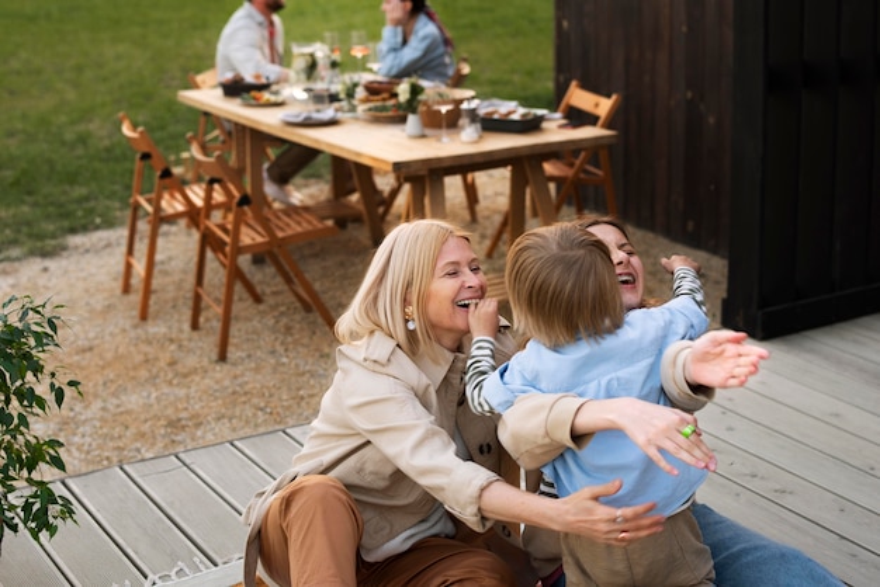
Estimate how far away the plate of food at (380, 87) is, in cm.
657.0
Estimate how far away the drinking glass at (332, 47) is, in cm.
709.8
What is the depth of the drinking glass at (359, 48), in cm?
682.8
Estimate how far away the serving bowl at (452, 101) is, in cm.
580.5
